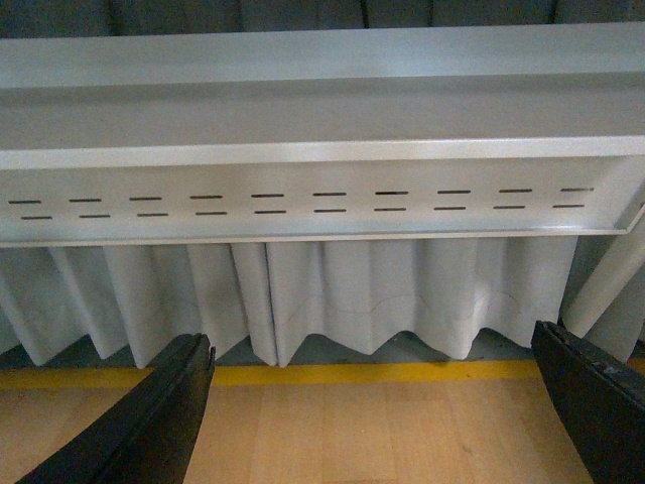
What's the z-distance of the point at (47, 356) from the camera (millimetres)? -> 765 millimetres
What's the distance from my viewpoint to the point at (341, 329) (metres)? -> 0.771 metres
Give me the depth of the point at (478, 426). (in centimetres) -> 71.5 centimetres
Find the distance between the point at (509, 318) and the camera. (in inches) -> 29.9 inches
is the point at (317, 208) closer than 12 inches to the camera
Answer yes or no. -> no
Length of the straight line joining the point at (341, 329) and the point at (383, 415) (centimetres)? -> 17.6 centimetres
